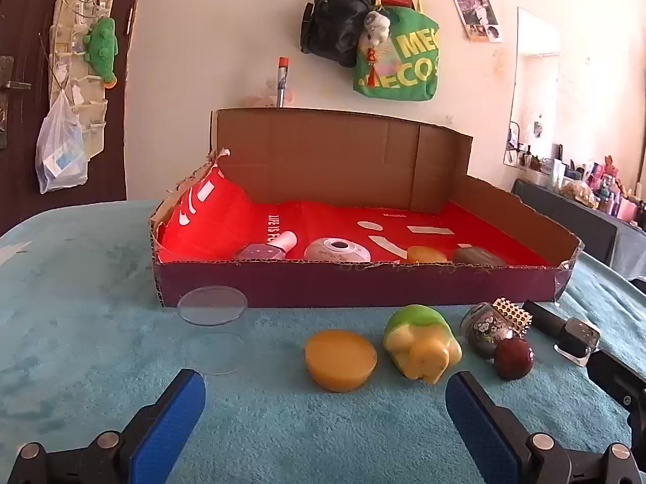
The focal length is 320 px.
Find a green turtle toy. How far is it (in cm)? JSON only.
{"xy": [418, 339], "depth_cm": 15.7}
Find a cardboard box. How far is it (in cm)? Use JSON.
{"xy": [341, 159], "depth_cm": 41.3}
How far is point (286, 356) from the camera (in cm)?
17.5
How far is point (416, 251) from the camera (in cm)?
27.5
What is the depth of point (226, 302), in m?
0.161
